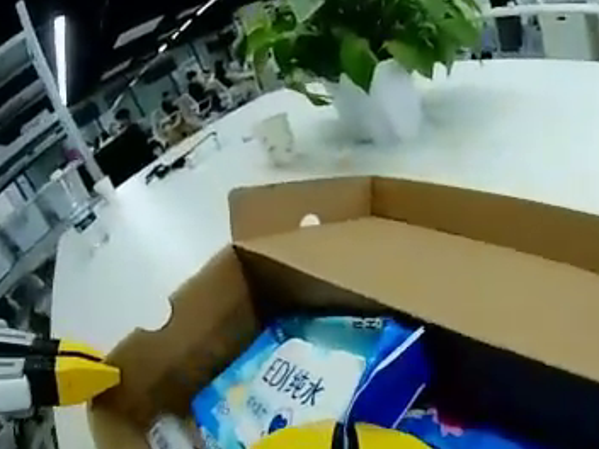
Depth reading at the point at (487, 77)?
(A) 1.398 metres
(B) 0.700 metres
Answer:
B
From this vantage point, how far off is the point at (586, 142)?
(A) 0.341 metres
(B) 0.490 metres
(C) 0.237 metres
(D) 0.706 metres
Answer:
A
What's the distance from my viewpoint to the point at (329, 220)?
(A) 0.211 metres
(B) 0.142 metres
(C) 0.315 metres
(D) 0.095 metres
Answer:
C
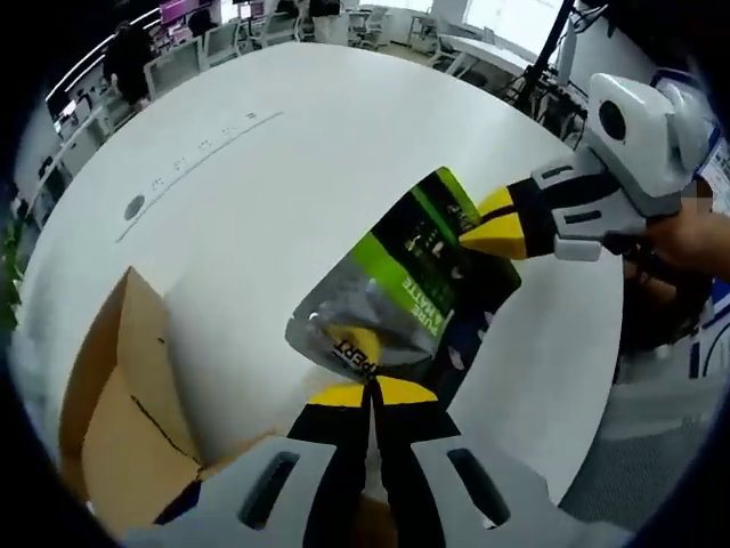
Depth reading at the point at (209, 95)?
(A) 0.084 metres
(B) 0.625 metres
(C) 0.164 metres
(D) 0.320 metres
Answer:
D
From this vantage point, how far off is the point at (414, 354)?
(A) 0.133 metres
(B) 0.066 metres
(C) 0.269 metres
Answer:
A
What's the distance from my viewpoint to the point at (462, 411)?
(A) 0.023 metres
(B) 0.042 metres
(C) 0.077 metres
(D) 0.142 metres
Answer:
D
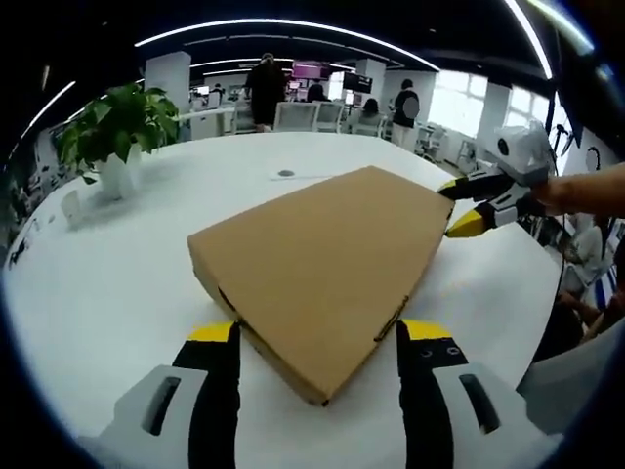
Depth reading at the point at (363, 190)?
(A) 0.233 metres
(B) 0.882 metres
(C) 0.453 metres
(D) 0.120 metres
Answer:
A
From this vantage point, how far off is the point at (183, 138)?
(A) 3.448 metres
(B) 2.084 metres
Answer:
A
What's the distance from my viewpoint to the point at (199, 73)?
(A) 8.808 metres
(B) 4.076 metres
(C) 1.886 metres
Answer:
B
